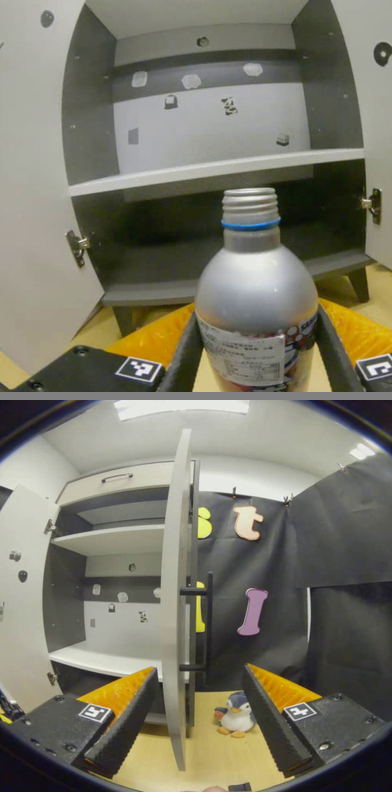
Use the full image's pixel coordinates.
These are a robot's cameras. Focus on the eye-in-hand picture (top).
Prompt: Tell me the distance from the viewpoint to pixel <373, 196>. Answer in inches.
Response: Roughly 10.7 in from the viewpoint.

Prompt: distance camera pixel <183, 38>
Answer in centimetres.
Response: I'd estimate 51.9 cm.

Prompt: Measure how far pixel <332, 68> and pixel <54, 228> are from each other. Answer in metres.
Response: It comes to 0.537 m.

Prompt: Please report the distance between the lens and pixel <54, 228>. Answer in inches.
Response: Roughly 10.9 in from the viewpoint.

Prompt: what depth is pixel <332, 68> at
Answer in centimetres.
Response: Approximately 35.5 cm.

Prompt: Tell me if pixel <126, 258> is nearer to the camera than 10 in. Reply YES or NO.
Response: NO

